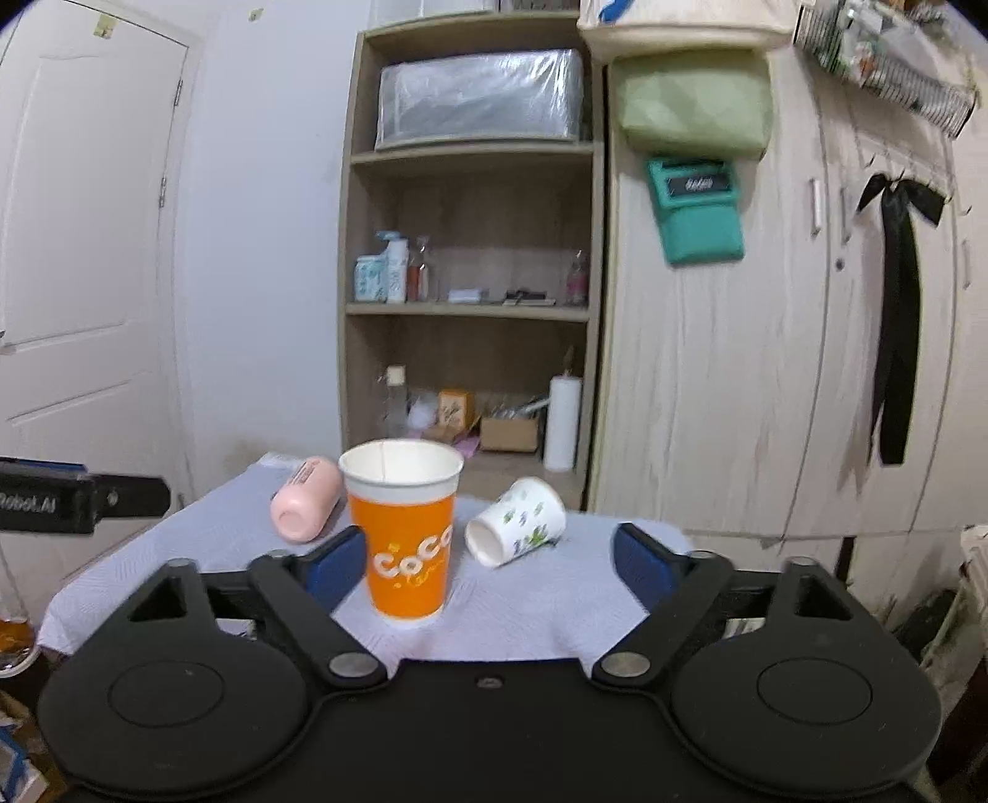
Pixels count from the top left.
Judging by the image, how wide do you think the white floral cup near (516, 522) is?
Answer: 6.2 centimeters
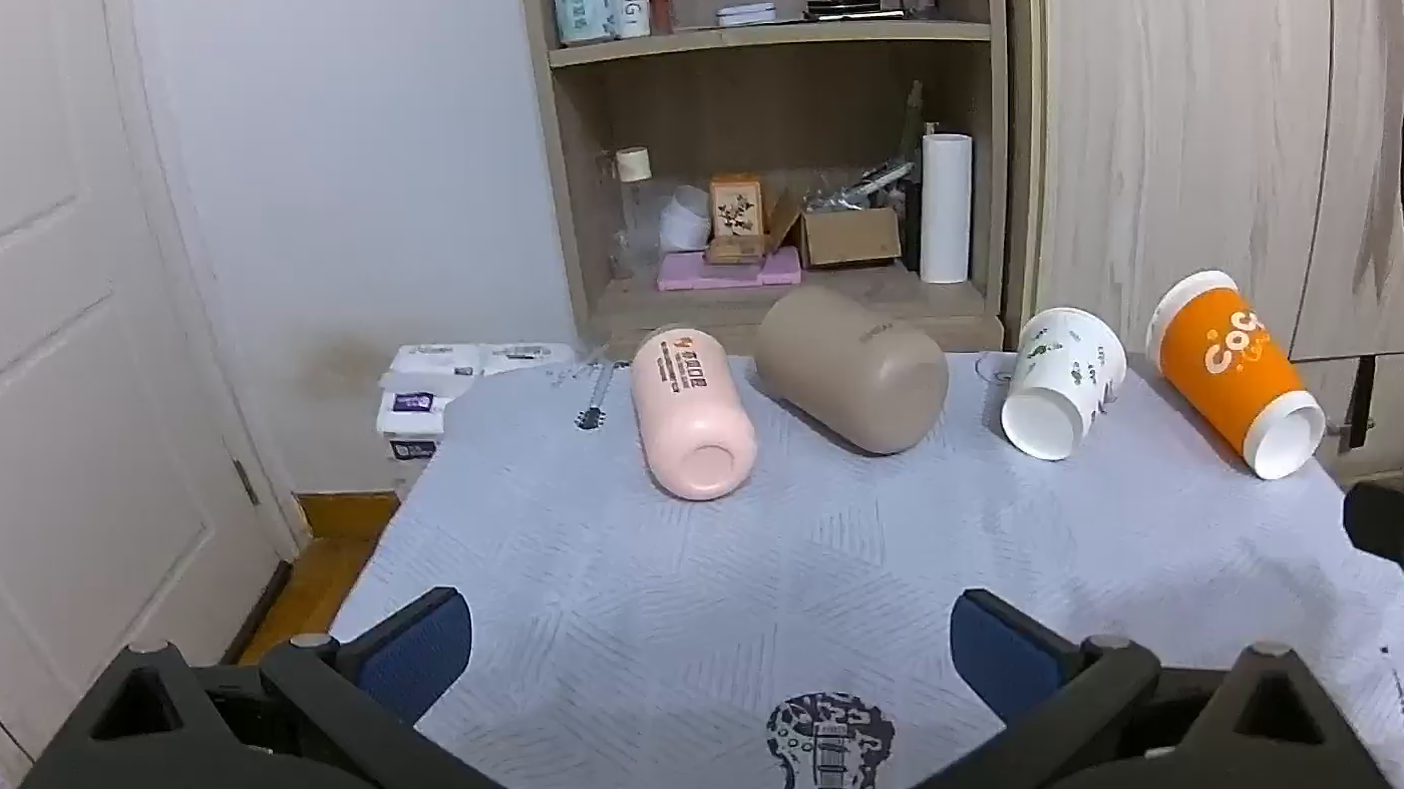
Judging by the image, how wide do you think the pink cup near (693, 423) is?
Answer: 5.7 centimeters
